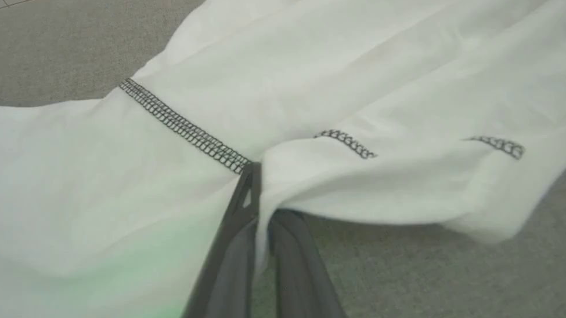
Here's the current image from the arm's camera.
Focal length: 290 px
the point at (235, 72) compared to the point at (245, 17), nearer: the point at (235, 72)
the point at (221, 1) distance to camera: 18 cm
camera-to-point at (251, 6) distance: 18 cm
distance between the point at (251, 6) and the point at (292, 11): 4 cm
